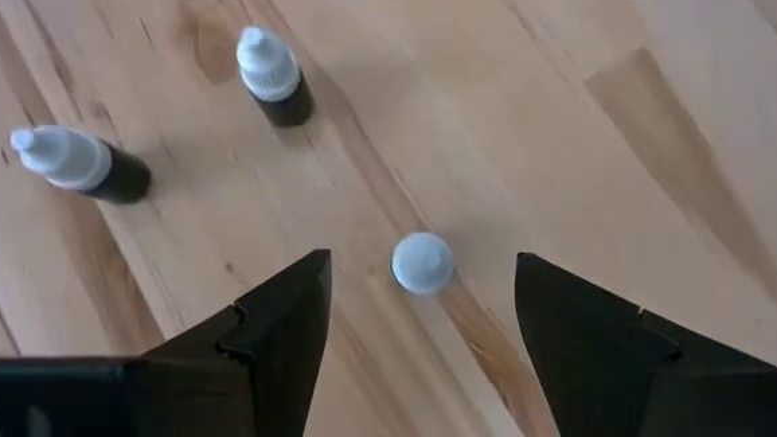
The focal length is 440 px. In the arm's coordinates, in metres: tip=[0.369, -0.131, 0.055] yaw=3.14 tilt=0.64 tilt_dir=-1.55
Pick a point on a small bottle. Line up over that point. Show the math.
Small bottle: at (85, 167)
Where the gripper would land: (429, 279)
Offset right in the picture ≈ -0.101 m
Offset up in the picture ≈ 0.033 m
Picture right, in the arm's axes = (cos(yaw), sin(yaw)) = (cos(3.14), sin(3.14)) = (-1.000, 0.002)
Picture up, in the arm's axes = (-sin(yaw), cos(yaw)) = (-0.002, -1.000)
Move = offset right × picture right + offset up × picture up = -0.101 × (-1.000, 0.002) + 0.033 × (-0.002, -1.000) = (0.101, -0.033) m
Target = tip + move = (0.369, -0.131) + (0.101, -0.033) = (0.470, -0.164) m
Distance to move = √(0.101² + (-0.033)²) = 0.106 m
Already lined up (within 0.02 m)? 0.106 ≥ 0.02, so no
